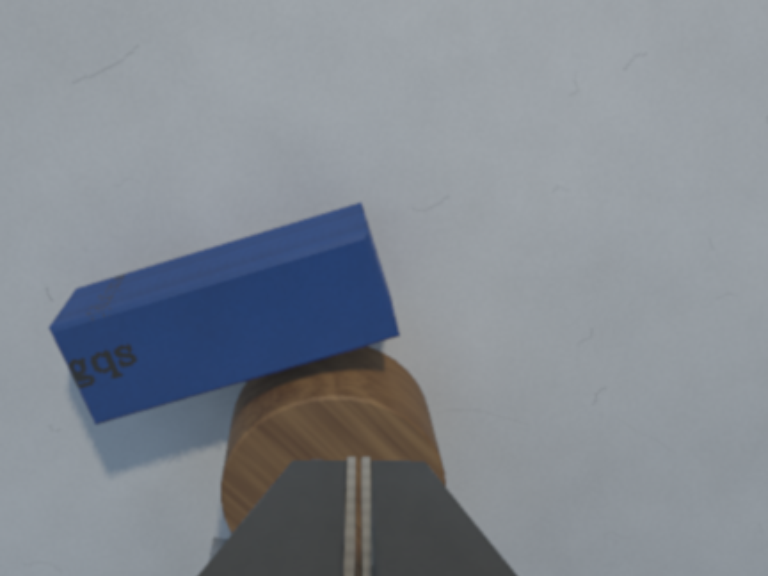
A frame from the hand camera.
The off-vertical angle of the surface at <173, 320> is 90 degrees.
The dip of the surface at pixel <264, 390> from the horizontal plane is 90 degrees.
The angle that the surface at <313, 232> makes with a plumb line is 0 degrees.
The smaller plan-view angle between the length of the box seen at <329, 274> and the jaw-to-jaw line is 17 degrees.
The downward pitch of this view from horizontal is 66 degrees.
